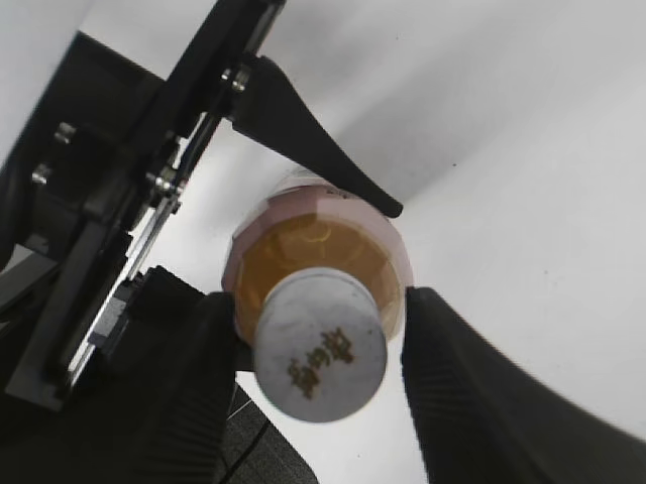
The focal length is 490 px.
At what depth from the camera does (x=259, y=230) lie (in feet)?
0.466

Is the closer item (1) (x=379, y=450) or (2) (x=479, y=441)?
(2) (x=479, y=441)

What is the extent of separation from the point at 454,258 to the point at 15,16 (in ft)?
0.958

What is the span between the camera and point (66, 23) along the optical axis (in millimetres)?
77

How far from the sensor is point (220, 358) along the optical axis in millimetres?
104

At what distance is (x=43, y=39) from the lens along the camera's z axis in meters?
0.076

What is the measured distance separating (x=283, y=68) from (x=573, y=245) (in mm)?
220

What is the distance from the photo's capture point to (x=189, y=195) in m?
0.320

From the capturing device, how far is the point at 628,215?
1.060 ft

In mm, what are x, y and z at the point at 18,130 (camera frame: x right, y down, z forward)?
(-47, -14, 77)

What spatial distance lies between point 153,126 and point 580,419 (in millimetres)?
115

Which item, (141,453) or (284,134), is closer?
(141,453)

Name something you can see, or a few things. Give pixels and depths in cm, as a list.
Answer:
- white cap [320,348]: 9.7 cm

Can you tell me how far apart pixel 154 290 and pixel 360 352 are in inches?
3.59

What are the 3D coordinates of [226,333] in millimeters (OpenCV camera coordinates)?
(-21, 24, 108)

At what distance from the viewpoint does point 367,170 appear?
1.044 ft

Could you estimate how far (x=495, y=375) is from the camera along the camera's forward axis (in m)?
0.081

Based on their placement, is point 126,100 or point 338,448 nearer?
point 126,100
